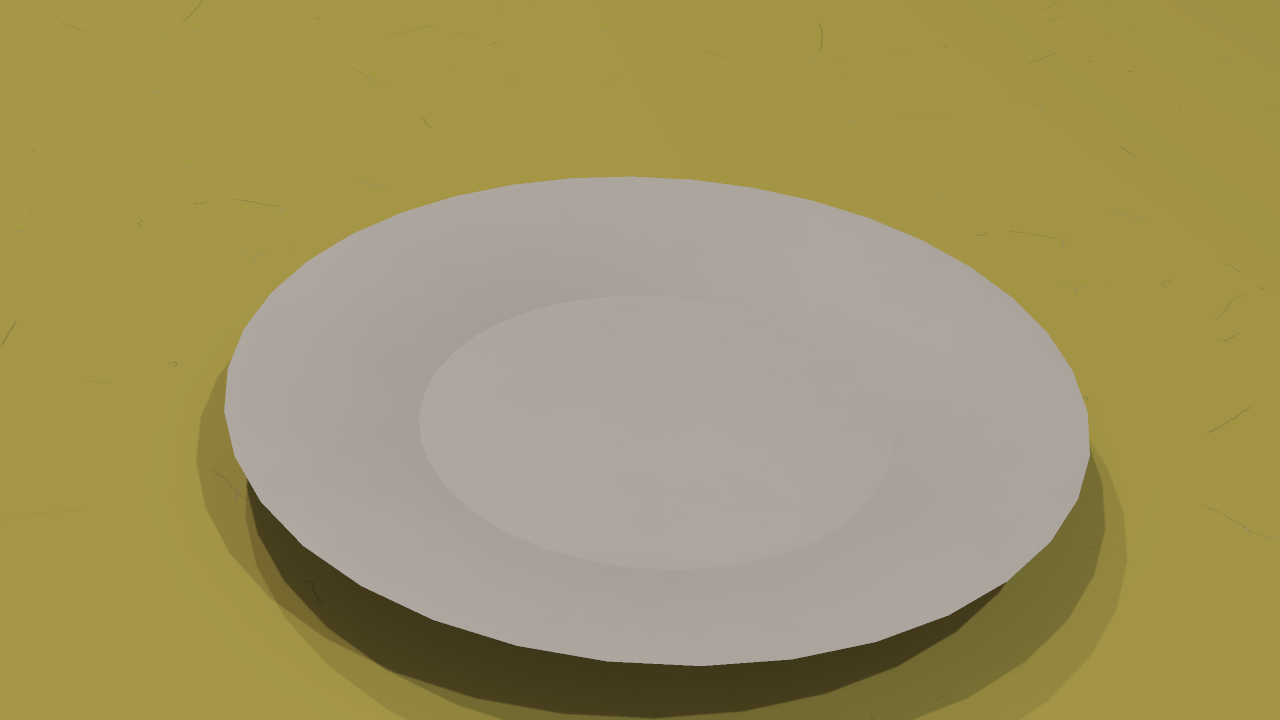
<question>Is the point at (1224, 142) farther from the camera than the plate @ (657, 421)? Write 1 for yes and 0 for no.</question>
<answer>1</answer>
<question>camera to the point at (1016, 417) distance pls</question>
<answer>Measured from the camera, the point at (1016, 417) is 34.0 centimetres away.</answer>
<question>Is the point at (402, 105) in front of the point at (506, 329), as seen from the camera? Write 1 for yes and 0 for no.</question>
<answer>0</answer>
